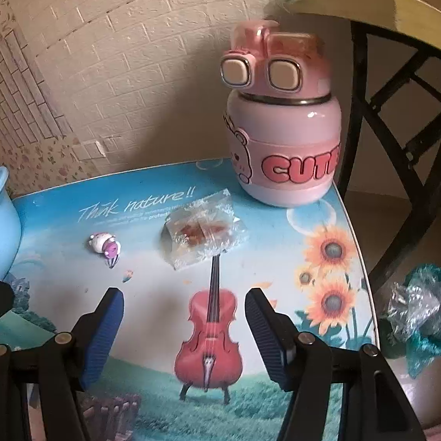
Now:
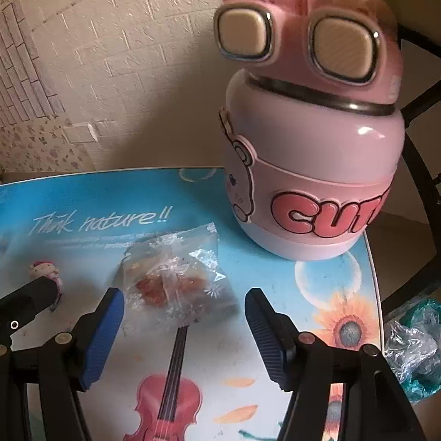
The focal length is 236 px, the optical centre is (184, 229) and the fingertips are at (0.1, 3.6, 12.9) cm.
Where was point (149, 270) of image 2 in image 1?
[189, 220]
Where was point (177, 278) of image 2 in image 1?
[209, 222]
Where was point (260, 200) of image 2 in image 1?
[255, 165]
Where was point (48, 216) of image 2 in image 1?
[93, 206]
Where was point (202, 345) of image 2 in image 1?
[231, 265]
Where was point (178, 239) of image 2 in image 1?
[204, 202]
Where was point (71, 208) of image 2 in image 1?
[112, 198]
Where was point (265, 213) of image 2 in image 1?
[259, 173]
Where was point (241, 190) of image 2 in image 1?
[242, 162]
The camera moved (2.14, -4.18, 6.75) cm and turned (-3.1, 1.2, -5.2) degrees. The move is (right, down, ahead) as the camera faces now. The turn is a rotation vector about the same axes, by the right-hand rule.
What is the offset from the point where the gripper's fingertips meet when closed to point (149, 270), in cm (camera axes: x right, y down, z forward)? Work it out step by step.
In image 1: (189, 220)
Lens distortion: small
With the camera's turn undone = (189, 220) rotated by (3.1, -1.2, 5.2) degrees = (185, 207)
Disparity in y = 207 - 270 = -63 px
Pixels from centre = 207 - 229 = -22 px
Depth = (focal length * move down - pixels from centre * move ahead) / disparity = (236 * (-4.18) - (-22) * 6.75) / (-63) = (-986.48 - (-148.5)) / (-63) = -837.98 / (-63) = 13.3 cm
Right of the camera = (x - centre x) * depth / focal length = (149 - 184) * 13.3 / 236 = -2.0 cm
Down from the camera = (y - centre y) * depth / focal length = (270 - 229) * 13.3 / 236 = 2.3 cm
Offset = (right, down, depth) - fingertips = (-2.0, 2.3, 13.3) - (0.1, 3.6, 12.9) = (-2.1, -1.3, 0.4) cm
Between the fingers? maybe
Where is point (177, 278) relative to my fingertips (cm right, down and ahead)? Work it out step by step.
In image 1: (209, 222)
Lens distortion: small
With the camera's turn undone = (209, 222) rotated by (3.1, -1.2, 5.2) degrees = (205, 211)
Disparity in y = 211 - 278 = -67 px
Pixels from centre = 211 - 229 = -18 px
Depth = (focal length * move down - pixels from centre * move ahead) / disparity = (236 * (-4.18) - (-18) * 6.75) / (-67) = (-986.48 - (-121.5)) / (-67) = -864.98 / (-67) = 12.9 cm
Right of the camera = (x - centre x) * depth / focal length = (177 - 184) * 12.9 / 236 = -0.4 cm
Down from the camera = (y - centre y) * depth / focal length = (278 - 229) * 12.9 / 236 = 2.7 cm
Offset = (right, down, depth) - fingertips = (-0.4, 2.7, 12.9) - (0.1, 3.6, 12.9) = (-0.5, -0.9, 0.0) cm
Between the fingers? yes
